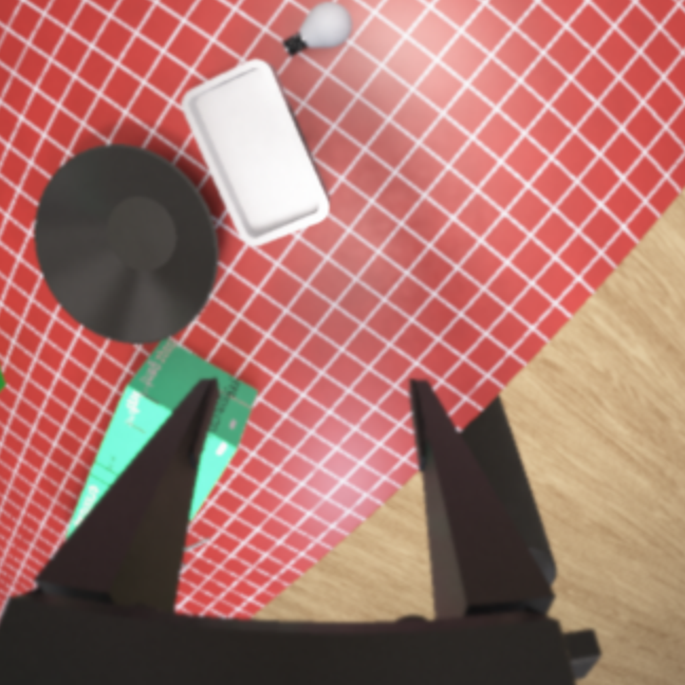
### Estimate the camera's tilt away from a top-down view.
26 deg

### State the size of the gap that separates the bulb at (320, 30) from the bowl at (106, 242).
87 mm

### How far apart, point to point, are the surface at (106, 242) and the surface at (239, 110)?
123 mm

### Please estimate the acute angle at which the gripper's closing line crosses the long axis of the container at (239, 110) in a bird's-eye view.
68 deg

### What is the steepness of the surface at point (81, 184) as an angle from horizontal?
42 deg

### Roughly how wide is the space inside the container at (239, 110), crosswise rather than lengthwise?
47 mm

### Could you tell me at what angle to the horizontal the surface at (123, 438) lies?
0 deg

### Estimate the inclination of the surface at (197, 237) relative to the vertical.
48 deg

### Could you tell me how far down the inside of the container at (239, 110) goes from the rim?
15 mm

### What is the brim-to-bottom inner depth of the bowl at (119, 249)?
32 mm

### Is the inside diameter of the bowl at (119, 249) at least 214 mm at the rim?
no

